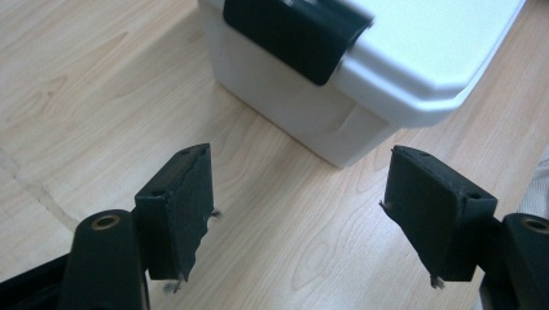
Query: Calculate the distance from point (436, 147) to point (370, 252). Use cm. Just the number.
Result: 12.5
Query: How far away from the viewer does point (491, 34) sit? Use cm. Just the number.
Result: 13.1
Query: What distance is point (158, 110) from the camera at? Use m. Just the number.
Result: 0.261
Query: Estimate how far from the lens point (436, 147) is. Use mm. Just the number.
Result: 273
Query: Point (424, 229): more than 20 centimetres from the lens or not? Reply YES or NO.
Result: NO
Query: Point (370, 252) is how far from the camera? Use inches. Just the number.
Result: 9.2
